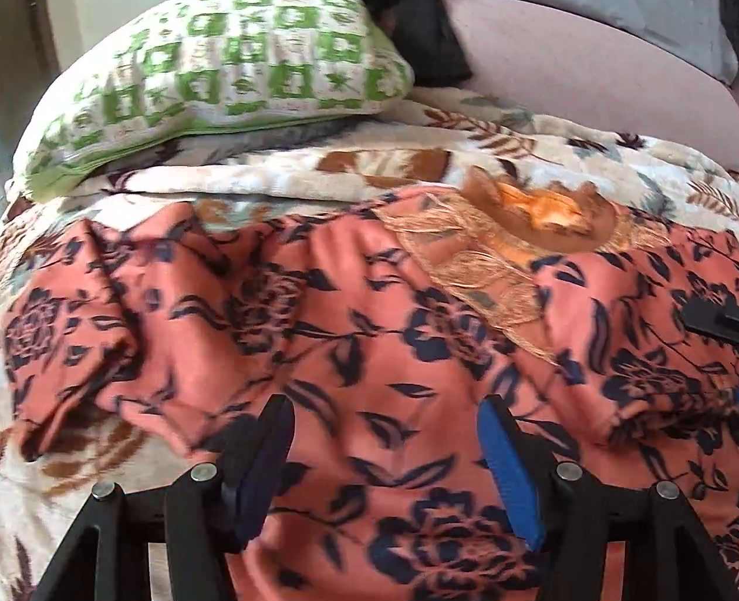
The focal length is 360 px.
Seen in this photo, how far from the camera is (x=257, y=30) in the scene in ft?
0.906

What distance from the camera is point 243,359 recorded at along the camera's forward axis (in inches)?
6.36

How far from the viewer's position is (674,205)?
310 mm

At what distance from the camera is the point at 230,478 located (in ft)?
0.233

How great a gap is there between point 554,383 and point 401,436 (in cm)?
9.2

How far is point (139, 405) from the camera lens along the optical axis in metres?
0.134

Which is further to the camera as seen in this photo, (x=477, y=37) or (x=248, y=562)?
(x=477, y=37)

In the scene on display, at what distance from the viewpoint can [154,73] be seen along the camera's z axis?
0.267m

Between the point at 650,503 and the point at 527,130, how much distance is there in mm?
482

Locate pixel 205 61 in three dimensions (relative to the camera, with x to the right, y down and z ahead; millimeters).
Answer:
(-165, -237, 274)

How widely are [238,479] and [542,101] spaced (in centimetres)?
53.6

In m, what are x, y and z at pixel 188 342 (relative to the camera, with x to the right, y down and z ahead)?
(-0.084, 0.019, 0.152)

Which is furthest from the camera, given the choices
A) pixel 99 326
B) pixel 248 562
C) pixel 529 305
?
pixel 529 305

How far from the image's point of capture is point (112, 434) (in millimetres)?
154

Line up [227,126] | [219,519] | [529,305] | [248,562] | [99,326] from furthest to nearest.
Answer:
[227,126], [529,305], [99,326], [248,562], [219,519]

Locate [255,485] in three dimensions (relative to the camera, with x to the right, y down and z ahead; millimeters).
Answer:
(-28, 44, 75)

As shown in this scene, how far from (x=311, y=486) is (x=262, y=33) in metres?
0.382

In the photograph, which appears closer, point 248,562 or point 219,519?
point 219,519

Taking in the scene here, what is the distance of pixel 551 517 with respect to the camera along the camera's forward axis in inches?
2.34

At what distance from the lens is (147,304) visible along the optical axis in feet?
0.571

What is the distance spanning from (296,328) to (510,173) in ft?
0.831

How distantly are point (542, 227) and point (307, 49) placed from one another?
277 millimetres

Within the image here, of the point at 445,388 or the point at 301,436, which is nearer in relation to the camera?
the point at 301,436
